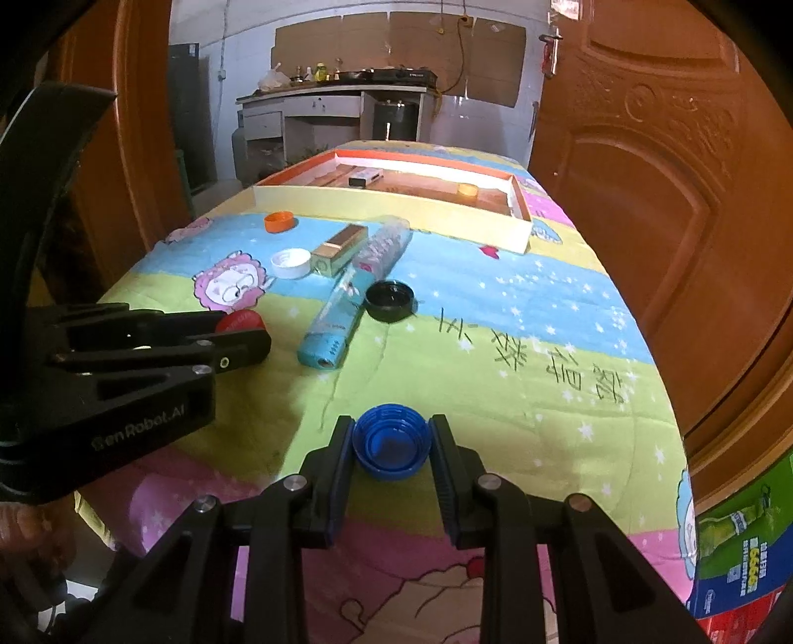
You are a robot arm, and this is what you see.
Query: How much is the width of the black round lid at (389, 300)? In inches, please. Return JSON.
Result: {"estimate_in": 1.2}
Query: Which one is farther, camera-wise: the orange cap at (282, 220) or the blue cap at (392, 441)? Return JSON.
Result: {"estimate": "orange cap"}
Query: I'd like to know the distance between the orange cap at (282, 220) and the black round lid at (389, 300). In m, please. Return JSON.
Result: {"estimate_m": 0.163}
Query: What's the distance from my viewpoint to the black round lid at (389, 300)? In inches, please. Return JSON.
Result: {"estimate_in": 7.3}
